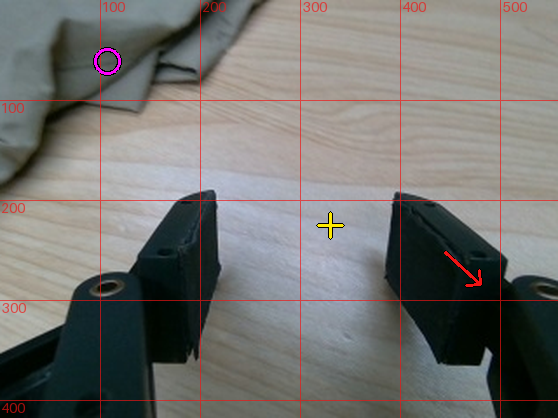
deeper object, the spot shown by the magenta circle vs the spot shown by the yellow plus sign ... The spot shown by the magenta circle
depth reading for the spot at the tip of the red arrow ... 7 cm
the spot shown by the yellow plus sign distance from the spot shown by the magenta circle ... 10 cm
